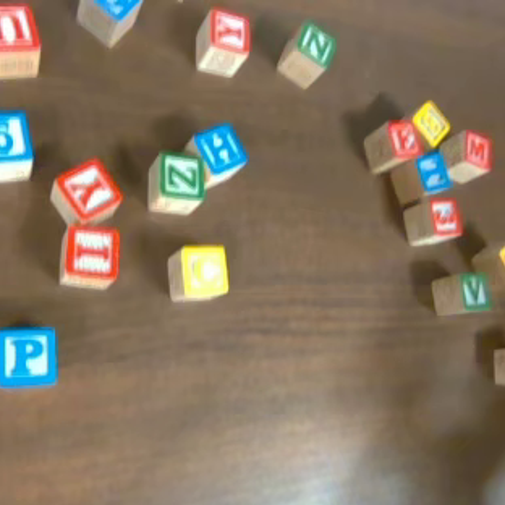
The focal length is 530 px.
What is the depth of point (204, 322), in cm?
36.3
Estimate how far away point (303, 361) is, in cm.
38.8
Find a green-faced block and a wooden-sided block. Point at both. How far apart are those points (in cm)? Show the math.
Green-faced block: pixel (318, 46), depth ≈ 40.4 cm
Wooden-sided block: pixel (84, 193), depth ≈ 31.4 cm
Offset in the image plane ≈ 20.3 cm
Depth offset = 40.4 - 31.4 = 9.0 cm
Distance = √(offset in the image plane² + depth offset²) = √(20.3² + 9.0²) = 22.2 cm
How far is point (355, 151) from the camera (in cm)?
44.0
